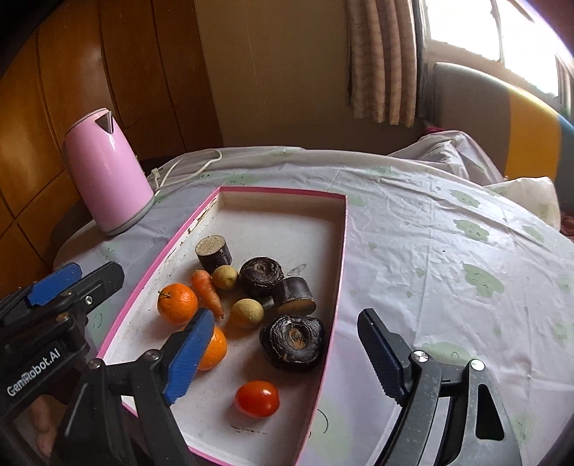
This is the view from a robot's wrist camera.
- What's the length of the vector from pixel (x=160, y=275) to pixel (x=208, y=261)?
[A] 63 millimetres
[B] 285 millimetres
[C] 134 millimetres
- A
- In this picture, how far from the camera is pixel (x=196, y=217)?
[A] 89 millimetres
[B] 155 millimetres
[C] 51 millimetres
[D] 271 millimetres
- D
- Tell me the distance from the viewpoint to pixel (x=160, y=275).
[A] 149 millimetres
[B] 219 millimetres
- B
- Please compare pixel (x=198, y=142) and pixel (x=208, y=261) and say which is nearer to the camera.
[A] pixel (x=208, y=261)
[B] pixel (x=198, y=142)
- A
- Depth ordering question: pixel (x=95, y=229) in front of pixel (x=121, y=357) relative to the camera?
[A] No
[B] Yes
- A
